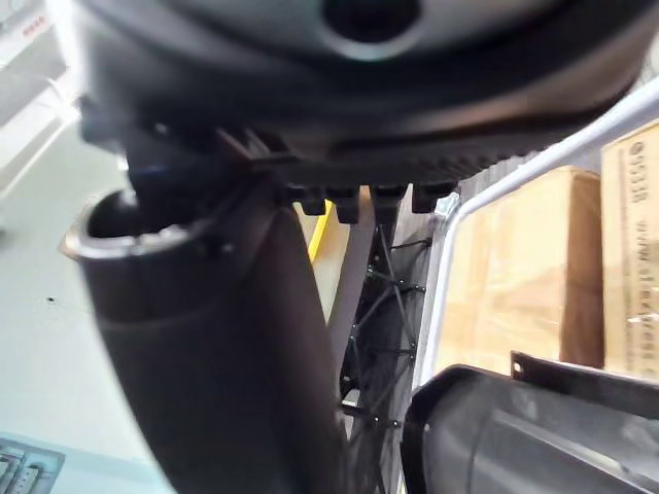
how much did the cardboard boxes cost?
can't tell from the photo
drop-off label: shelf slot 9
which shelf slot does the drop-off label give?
slot 9
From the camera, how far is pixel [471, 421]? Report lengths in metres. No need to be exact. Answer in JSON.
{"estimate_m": 0.17}
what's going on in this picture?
it's a close-up wrist-camera view with dark, blurry gripper-like parts in front, and cardboard boxes, a black bin-like object and a pale surface behind them.
